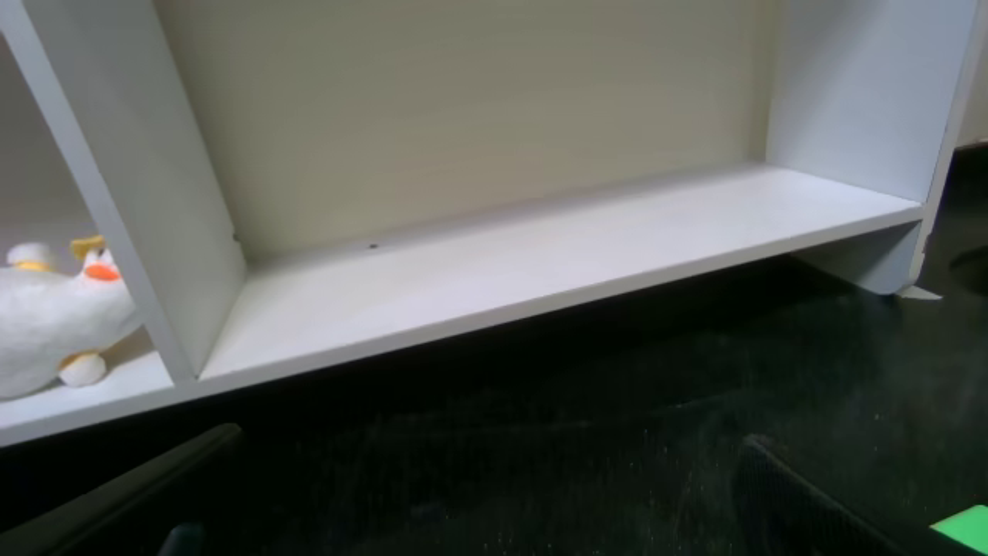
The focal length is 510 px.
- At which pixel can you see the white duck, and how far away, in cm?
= 54,317, 29.0 centimeters
